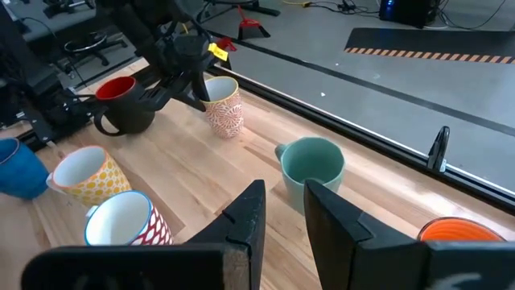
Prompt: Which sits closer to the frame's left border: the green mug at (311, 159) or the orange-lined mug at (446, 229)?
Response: The green mug

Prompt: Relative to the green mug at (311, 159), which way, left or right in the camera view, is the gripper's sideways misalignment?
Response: Left

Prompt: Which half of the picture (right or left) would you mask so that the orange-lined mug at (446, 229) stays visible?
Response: Left

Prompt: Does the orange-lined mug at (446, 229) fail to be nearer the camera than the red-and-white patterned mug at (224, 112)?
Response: No

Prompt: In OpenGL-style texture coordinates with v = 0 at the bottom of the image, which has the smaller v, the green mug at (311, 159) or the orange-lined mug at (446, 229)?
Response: The orange-lined mug

